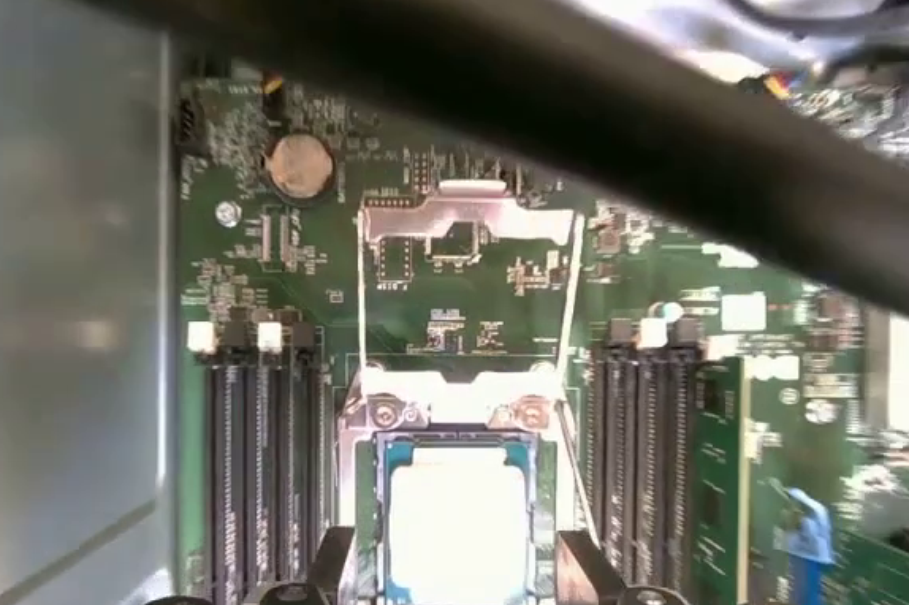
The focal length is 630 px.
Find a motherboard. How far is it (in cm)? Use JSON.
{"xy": [452, 353], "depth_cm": 20.2}
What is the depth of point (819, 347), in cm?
20.5
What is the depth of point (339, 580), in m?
0.118
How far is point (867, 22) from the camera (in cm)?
20.1
